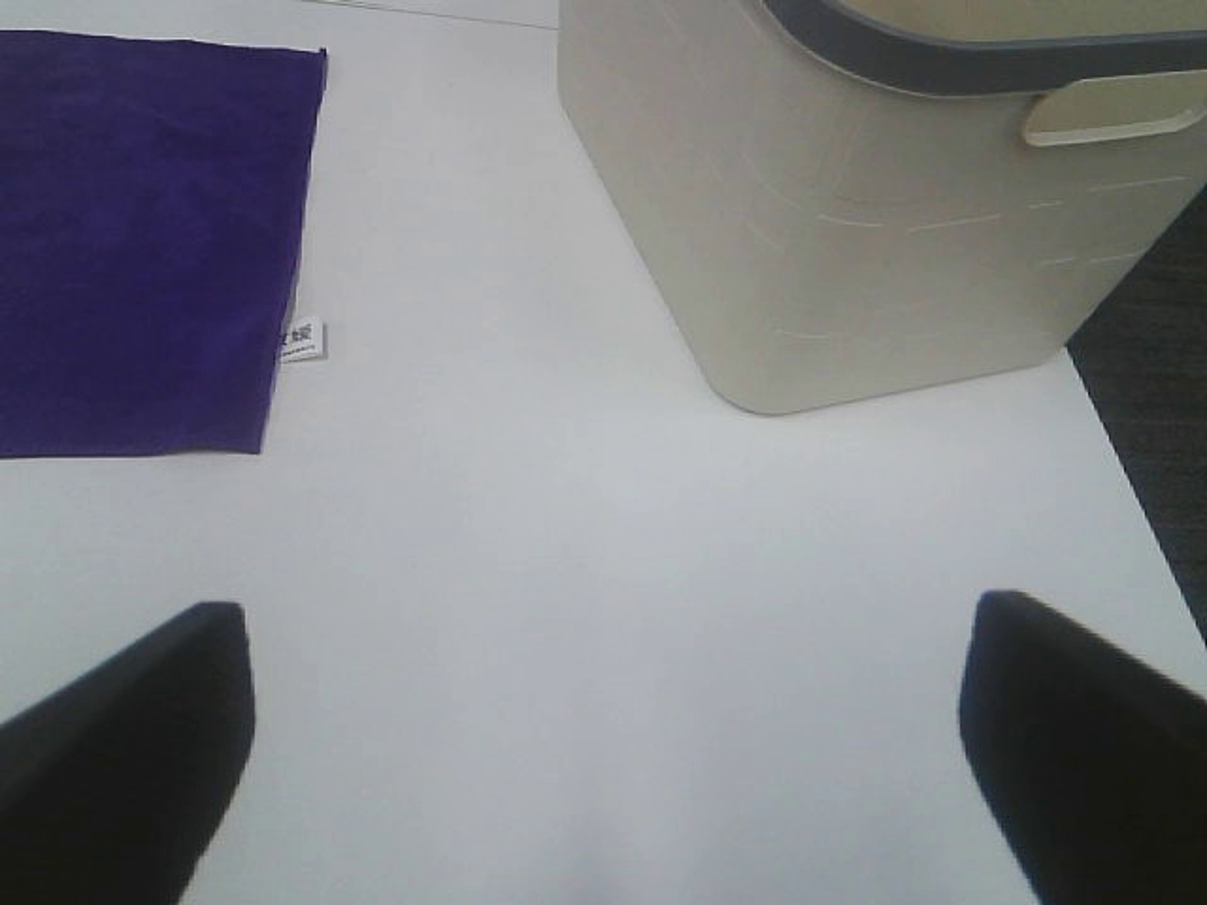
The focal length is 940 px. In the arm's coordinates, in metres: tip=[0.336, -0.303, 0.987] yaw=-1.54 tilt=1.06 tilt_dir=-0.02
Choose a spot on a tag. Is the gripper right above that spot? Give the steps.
Tag: pixel (302, 340)
Going straight down, the gripper lands: below the picture
Gap right in the picture ≈ -0.117 m
Gap up in the picture ≈ 0.271 m
Picture right, in the arm's axes = (cos(yaw), sin(yaw)) = (cos(-1.54), sin(-1.54)) = (0.031, -1.000)
Picture up, in the arm's axes = (-sin(yaw), cos(yaw)) = (1.000, 0.031)
Move = gap right · picture right + gap up · picture up = -0.117 · (0.031, -1.000) + 0.271 · (1.000, 0.031) = (0.267, 0.125) m
Target = tip + move = (0.336, -0.303) + (0.267, 0.125) = (0.603, -0.178) m
Distance to move = √(0.267² + 0.125²) = 0.295 m
Lined up (within 0.02 m)? 0.295 ≥ 0.02, so no
